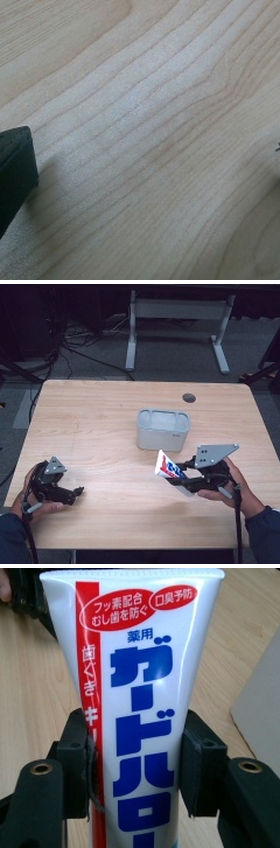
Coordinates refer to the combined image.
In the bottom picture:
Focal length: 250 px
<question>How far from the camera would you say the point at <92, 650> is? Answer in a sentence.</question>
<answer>Measured from the camera, the point at <92, 650> is 7.0 cm away.</answer>
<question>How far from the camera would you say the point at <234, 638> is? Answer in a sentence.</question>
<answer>Measured from the camera, the point at <234, 638> is 37.3 cm away.</answer>
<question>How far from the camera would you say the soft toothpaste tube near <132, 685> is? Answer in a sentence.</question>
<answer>Measured from the camera, the soft toothpaste tube near <132, 685> is 7.5 cm away.</answer>
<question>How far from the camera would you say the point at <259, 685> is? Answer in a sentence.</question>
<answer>Measured from the camera, the point at <259, 685> is 22.9 cm away.</answer>
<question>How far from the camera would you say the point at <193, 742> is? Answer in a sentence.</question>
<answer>Measured from the camera, the point at <193, 742> is 7.7 cm away.</answer>
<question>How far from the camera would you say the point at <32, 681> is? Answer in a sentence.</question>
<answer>Measured from the camera, the point at <32, 681> is 27.4 cm away.</answer>
